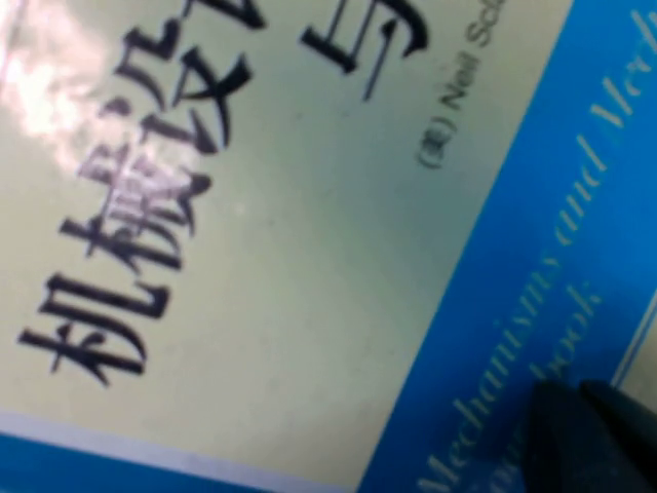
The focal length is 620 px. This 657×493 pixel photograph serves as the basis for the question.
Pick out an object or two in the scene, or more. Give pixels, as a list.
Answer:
- book [307,205]

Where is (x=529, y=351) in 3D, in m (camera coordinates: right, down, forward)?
(0.035, 0.016, 0.109)

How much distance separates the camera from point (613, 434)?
9.6 centimetres

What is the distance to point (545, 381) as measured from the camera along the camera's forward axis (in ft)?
0.365

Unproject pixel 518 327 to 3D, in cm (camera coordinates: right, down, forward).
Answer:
(3.3, 1.1, 10.7)

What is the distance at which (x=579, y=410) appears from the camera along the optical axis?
0.331 ft

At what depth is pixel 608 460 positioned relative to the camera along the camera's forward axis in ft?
0.282

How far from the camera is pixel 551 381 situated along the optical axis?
11.2cm

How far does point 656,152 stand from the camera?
104mm

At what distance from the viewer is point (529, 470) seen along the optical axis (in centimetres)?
11.7

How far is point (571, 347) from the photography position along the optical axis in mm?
110
